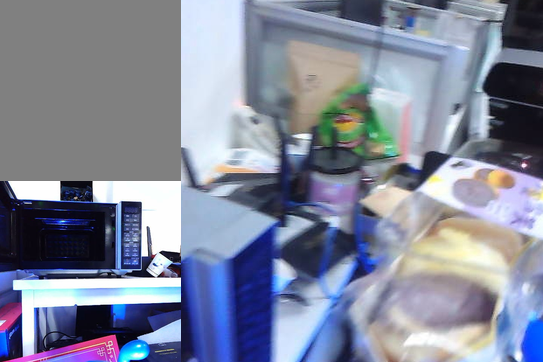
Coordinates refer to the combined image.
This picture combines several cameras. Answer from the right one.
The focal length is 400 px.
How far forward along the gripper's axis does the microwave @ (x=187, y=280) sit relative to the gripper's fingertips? 8.2 inches
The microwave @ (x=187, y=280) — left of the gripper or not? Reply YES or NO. YES
